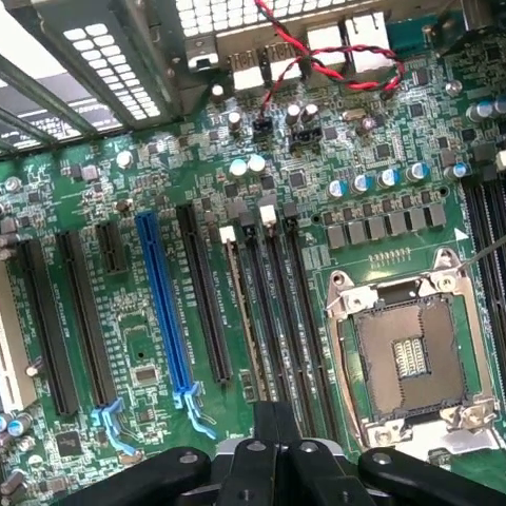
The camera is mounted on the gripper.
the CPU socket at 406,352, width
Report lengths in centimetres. 7.8 cm
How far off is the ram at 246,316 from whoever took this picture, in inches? 8.3 in
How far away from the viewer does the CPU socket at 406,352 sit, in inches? 8.5 in
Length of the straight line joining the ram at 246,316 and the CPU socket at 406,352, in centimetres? 8.6 cm
